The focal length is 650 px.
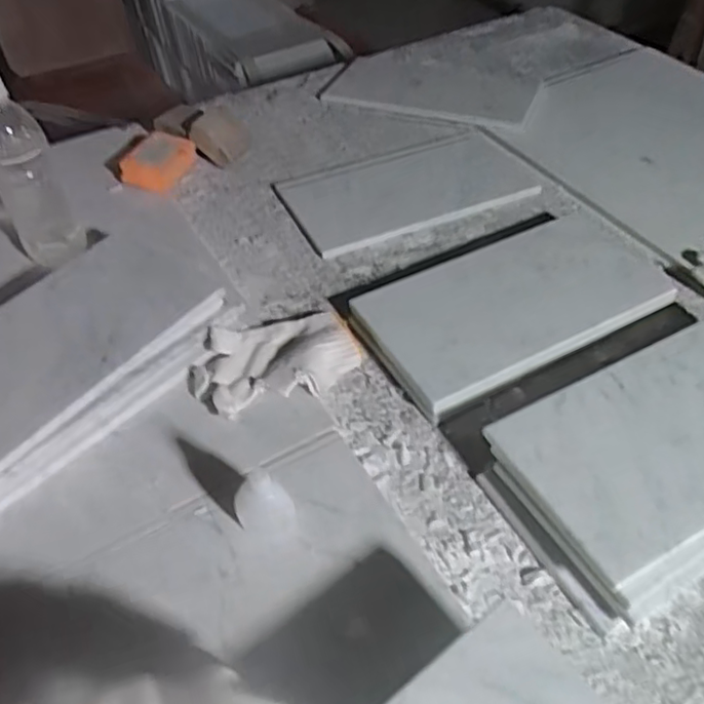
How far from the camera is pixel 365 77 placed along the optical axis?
1.042 metres

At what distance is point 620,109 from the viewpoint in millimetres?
977

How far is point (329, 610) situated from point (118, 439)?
246 mm

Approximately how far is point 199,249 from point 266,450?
0.971ft

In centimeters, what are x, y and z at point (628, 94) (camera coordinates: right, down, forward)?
(42.7, -39.7, 100.6)

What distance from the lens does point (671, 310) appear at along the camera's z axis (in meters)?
0.703

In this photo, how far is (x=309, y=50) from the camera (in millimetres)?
1801

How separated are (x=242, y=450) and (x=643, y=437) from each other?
339 mm

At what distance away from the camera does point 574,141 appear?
0.922 meters

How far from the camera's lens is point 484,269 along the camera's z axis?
0.704 meters

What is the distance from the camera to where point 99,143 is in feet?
2.978

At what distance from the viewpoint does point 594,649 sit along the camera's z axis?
472 millimetres

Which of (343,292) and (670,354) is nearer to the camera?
(670,354)

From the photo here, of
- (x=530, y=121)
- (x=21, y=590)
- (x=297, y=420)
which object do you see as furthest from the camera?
(x=530, y=121)

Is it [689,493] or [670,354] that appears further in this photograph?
[670,354]

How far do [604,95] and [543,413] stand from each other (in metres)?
0.672

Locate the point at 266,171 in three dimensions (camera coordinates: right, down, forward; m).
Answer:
(-0.117, -0.245, 0.887)

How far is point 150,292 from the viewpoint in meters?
0.622

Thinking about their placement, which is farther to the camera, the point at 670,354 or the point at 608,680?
the point at 670,354

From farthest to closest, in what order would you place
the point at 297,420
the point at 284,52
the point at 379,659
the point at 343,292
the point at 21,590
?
1. the point at 284,52
2. the point at 343,292
3. the point at 297,420
4. the point at 21,590
5. the point at 379,659

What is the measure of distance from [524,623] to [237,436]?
0.293 meters

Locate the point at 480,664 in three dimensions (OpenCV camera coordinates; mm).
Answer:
(74, 180, 376)

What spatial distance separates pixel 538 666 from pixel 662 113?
86.1 cm
